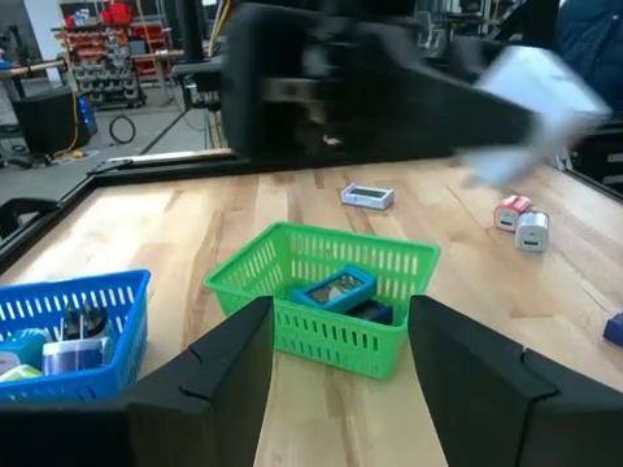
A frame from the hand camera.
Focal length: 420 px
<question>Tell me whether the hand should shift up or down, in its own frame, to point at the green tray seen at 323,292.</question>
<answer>Down</answer>
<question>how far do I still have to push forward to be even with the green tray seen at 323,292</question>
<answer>About 20.2 cm</answer>
